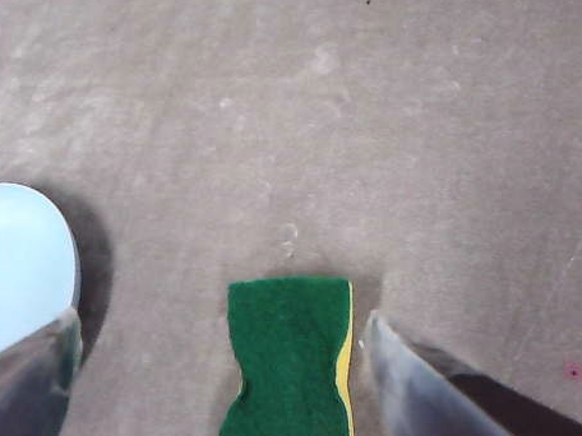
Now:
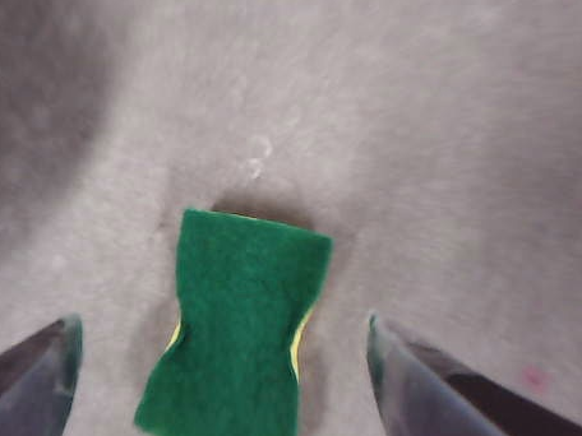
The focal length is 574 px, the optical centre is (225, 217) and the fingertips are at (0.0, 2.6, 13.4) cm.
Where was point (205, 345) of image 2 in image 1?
[261, 389]
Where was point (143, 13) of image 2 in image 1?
[188, 159]
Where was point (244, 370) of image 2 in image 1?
[293, 400]
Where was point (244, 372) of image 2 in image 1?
[294, 402]
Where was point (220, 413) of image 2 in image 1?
out of view
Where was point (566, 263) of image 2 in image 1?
[572, 262]
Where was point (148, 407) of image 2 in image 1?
out of view
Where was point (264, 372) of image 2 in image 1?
[312, 401]
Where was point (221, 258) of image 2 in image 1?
[260, 314]
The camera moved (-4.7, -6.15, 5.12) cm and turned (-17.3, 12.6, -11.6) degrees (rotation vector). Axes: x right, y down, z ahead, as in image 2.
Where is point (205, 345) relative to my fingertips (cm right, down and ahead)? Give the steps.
In image 1: (261, 389)
Lens distortion: small
Without the rotation = (261, 389) rotated by (17.3, -12.6, 11.6) degrees = (118, 203)
Shift in y = 203 - 345 = -142 px
Pixels from centre = 203 - 217 = -14 px
Depth = (focal length * move down - pixels from centre * move ahead) / shift = (574 * (-6.15) - (-14) * 5.12) / (-142) = (-3530.1 - (-71.68)) / (-142) = -3458.42 / (-142) = 24.4 cm
Right of the camera = (x - centre x) * depth / focal length = (205 - 225) * 24.4 / 574 = -0.9 cm
Down from the camera = (y - centre y) * depth / focal length = (345 - 217) * 24.4 / 574 = 5.4 cm
From the fingertips = (right, down, depth) - fingertips = (-0.9, 5.4, 24.4) - (0.0, 2.6, 13.4) = (-0.9, 2.8, 11.0) cm
Between the fingers? no
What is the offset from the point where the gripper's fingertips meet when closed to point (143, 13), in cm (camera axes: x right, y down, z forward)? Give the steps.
In image 1: (188, 159)
Lens distortion: small
Without the rotation = (188, 159) rotated by (17.3, -12.6, 11.6) degrees = (82, -54)
Shift in y = -54 - 13 = -67 px
Pixels from centre = -54 - 217 = -271 px
Depth = (focal length * move down - pixels from centre * move ahead) / shift = (574 * (-6.15) - (-271) * 5.12) / (-67) = (-3530.1 - (-1387.52)) / (-67) = -2142.58 / (-67) = 32.0 cm
Right of the camera = (x - centre x) * depth / focal length = (143 - 225) * 32.0 / 574 = -4.6 cm
Down from the camera = (y - centre y) * depth / focal length = (13 - 217) * 32.0 / 574 = -11.4 cm
From the fingertips = (right, down, depth) - fingertips = (-4.6, -11.4, 32.0) - (0.0, 2.6, 13.4) = (-4.6, -14.0, 18.6) cm
Between the fingers? no
